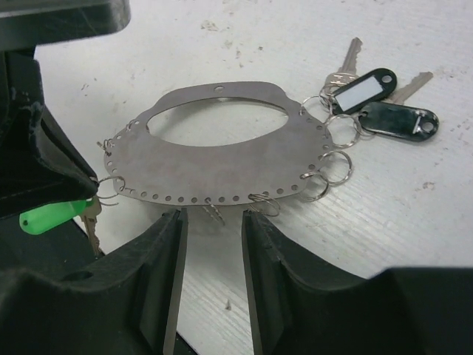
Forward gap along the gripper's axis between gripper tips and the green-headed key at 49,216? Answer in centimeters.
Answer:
About 3.5 cm
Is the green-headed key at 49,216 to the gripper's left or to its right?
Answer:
Left
